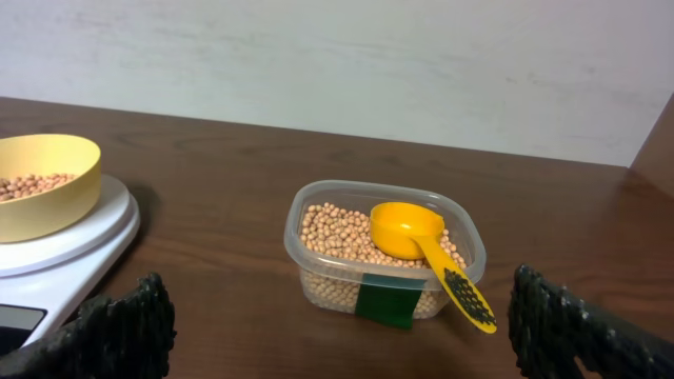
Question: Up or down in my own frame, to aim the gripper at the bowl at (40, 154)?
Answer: To aim directly at the bowl at (40, 154), the end effector must shift, in its own frame, down.

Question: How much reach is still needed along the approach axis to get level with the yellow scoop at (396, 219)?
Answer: 20.5 centimeters ahead.

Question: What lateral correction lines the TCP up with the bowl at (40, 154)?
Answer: 28.0 centimeters to the left, more or less.

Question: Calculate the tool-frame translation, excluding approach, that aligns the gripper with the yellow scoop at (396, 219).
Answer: You'd move 5.7 centimeters to the right and 8.7 centimeters down.

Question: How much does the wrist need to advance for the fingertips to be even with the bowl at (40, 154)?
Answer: Looks like 23.1 centimeters.

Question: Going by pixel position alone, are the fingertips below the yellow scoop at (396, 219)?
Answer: Yes.

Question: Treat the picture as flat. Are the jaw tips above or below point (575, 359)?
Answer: In the picture, the jaw tips are above point (575, 359).

